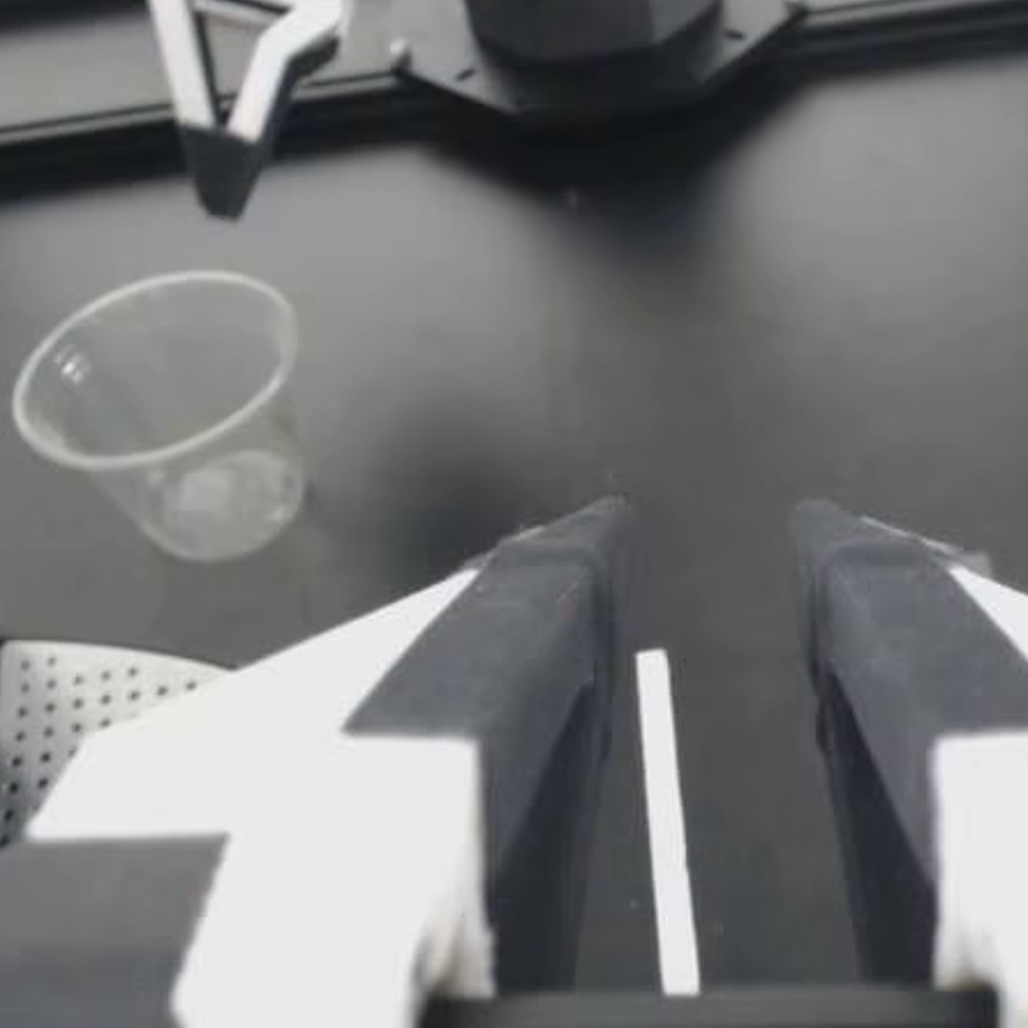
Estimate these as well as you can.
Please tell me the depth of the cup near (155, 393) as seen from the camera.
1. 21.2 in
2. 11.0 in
1
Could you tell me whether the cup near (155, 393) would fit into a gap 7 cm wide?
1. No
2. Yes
1
